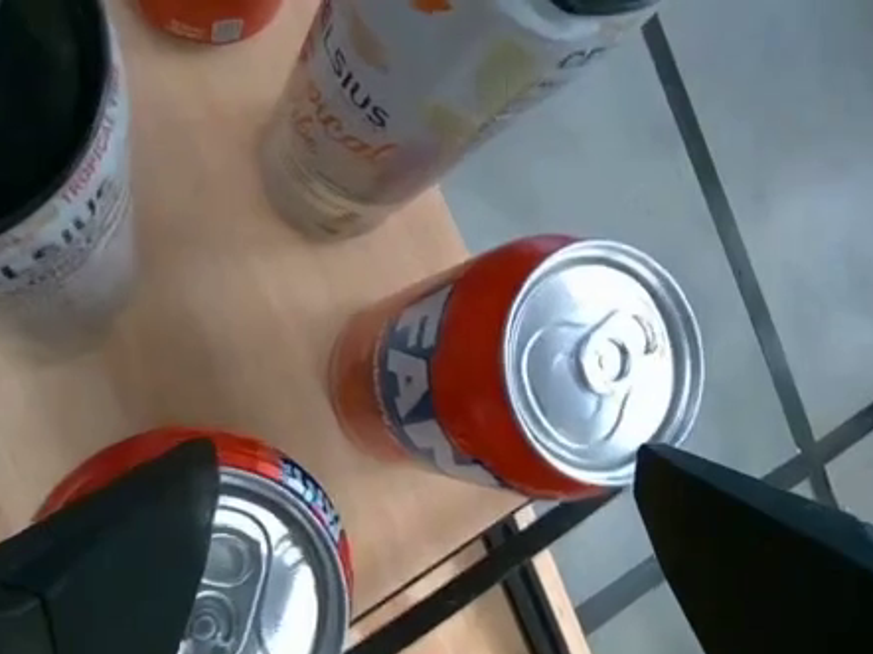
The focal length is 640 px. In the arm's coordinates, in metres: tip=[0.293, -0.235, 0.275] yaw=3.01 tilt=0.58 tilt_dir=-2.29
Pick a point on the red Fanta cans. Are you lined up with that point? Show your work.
Red Fanta cans: pixel (540, 376)
Spot straight below the gripper: (284, 445)
Offset right in the image ≈ 0.032 m
Offset up in the image ≈ 0.017 m
Image right, in the arm's axes = (cos(yaw), sin(yaw)) = (cos(3.01), sin(3.01)) = (-0.991, 0.131)
Image up, in the arm's axes = (-sin(yaw), cos(yaw)) = (-0.131, -0.991)
Move = offset right × image right + offset up × image up = 0.032 × (-0.991, 0.131) + 0.017 × (-0.131, -0.991) = (-0.034, -0.013) m
Target = tip + move = (0.293, -0.235) + (-0.034, -0.013) = (0.259, -0.248) m
Length of the move = √((-0.034)² + (-0.013)²) = 0.036 m
Lined up (within 0.02 m)? 0.036 ≥ 0.02, so no
